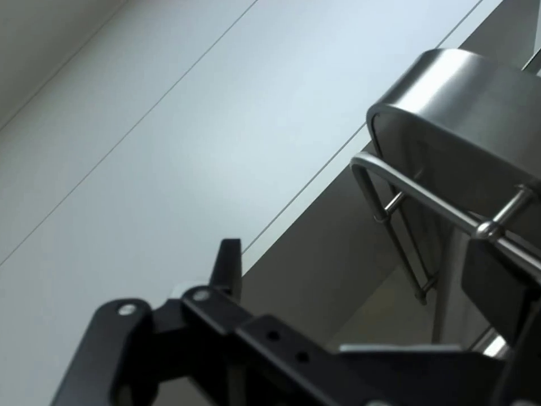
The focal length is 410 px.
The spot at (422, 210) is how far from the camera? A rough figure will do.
about 16 inches
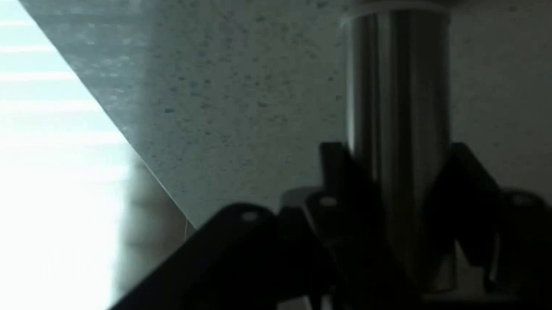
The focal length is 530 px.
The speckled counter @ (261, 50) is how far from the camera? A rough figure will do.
about 7 inches
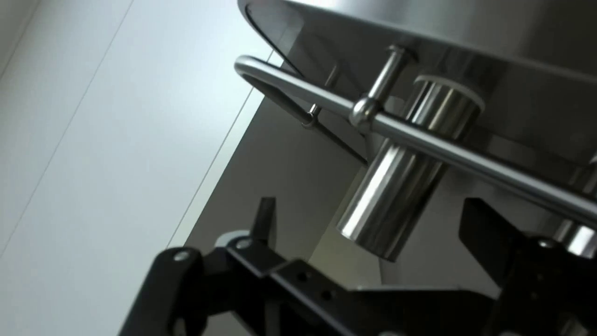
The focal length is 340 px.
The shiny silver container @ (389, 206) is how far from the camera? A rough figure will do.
about 6 inches
